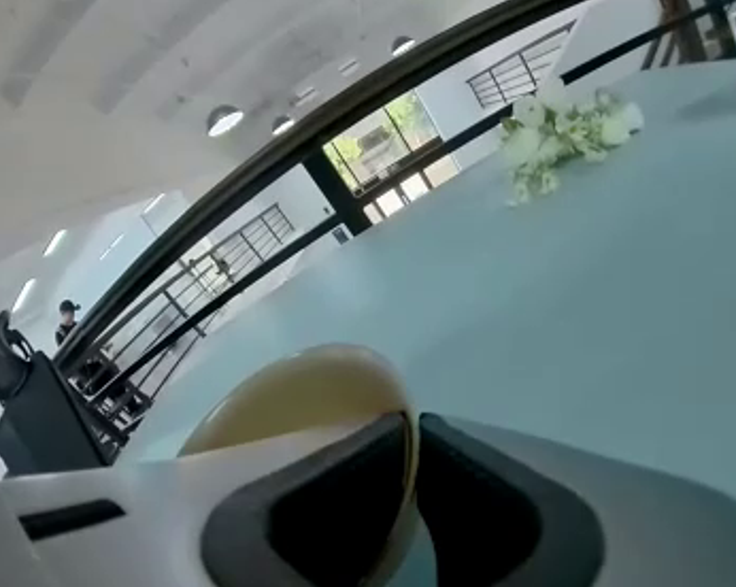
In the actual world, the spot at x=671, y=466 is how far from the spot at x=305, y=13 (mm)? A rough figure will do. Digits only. 5679
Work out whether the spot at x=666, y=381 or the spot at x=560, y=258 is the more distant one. spot at x=560, y=258
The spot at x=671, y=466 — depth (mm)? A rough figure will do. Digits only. 80
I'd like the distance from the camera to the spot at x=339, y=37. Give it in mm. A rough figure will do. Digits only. 4601
